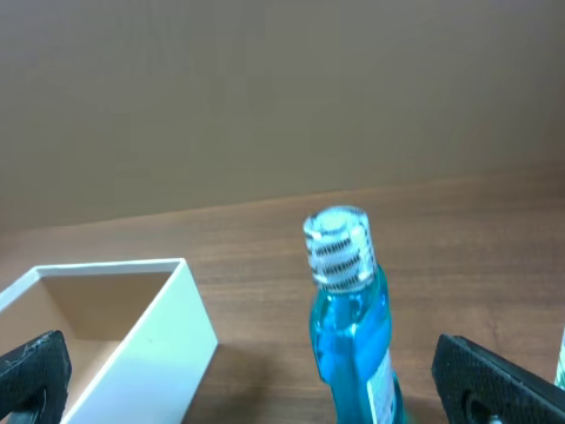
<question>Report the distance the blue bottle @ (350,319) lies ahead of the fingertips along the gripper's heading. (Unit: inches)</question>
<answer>about 2.6 in</answer>
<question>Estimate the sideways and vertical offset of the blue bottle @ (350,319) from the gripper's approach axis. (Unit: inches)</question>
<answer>1.6 in to the right; 1.8 in down</answer>
